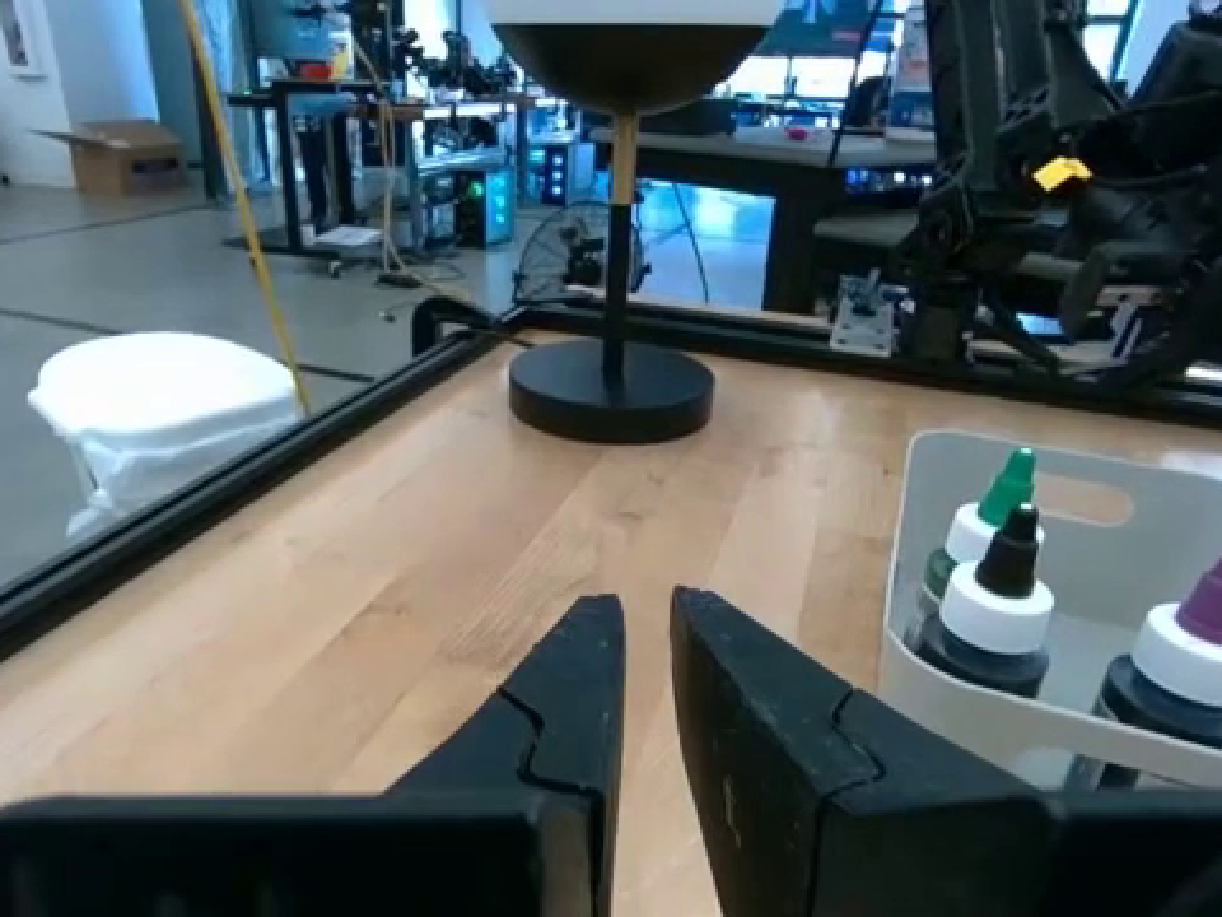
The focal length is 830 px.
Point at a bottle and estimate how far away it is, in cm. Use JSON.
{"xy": [983, 635], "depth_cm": 23.2}
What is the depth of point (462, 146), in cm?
464.2
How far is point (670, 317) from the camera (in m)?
0.800
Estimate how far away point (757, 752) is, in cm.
7.3
